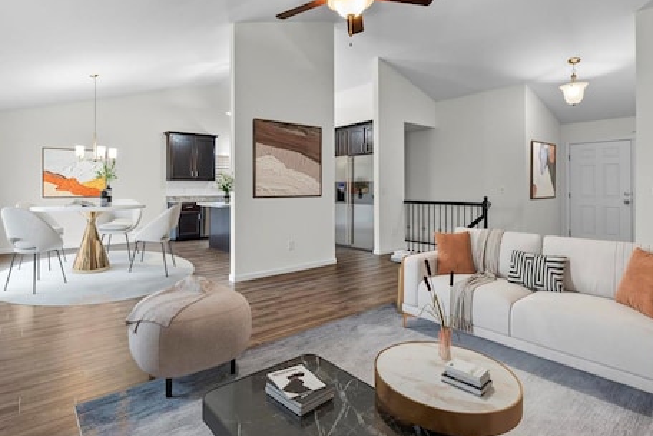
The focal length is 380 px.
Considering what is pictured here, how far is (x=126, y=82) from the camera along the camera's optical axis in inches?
224

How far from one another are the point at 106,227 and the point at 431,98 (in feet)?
19.8

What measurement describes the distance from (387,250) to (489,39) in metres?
3.42

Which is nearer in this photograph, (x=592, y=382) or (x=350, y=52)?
(x=592, y=382)

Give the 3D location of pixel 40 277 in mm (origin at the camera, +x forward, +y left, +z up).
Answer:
(4407, 3434, -699)

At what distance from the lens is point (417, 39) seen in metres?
5.34

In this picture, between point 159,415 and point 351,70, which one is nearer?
point 159,415

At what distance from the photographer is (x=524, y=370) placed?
2626 millimetres

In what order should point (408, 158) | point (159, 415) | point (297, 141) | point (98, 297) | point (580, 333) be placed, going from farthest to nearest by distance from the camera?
point (408, 158), point (297, 141), point (98, 297), point (580, 333), point (159, 415)

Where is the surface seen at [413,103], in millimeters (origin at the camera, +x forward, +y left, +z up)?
(6910, -1544, 2096)

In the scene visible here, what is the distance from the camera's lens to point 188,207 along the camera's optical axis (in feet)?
24.9

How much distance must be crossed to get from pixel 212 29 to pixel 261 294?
3.09 metres

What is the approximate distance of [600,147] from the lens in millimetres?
7423

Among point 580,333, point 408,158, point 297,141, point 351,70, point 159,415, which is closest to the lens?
point 159,415

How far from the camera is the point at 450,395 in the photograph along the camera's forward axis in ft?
5.12

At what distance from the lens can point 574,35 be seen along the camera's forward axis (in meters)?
4.88

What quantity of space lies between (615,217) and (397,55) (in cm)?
498

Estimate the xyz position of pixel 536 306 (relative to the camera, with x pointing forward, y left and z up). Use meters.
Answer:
(2.60, -1.31, -0.54)

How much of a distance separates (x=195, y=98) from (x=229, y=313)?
656cm

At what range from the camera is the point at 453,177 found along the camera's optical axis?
7312mm

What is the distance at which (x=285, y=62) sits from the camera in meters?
4.82

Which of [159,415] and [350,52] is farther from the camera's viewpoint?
[350,52]

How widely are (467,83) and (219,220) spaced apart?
4.83 metres
